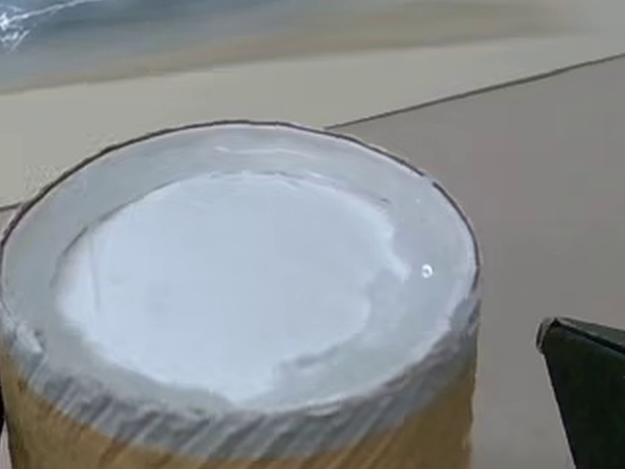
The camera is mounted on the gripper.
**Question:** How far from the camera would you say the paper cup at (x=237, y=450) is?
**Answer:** 7.0 cm.

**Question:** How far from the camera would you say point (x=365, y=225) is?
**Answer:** 9.5 cm.

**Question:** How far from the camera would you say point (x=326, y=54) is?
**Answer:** 31.1 cm.

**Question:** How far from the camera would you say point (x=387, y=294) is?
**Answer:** 8.2 cm.

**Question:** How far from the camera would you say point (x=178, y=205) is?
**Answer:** 9.8 cm.

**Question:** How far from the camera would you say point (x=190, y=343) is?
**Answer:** 7.8 cm.

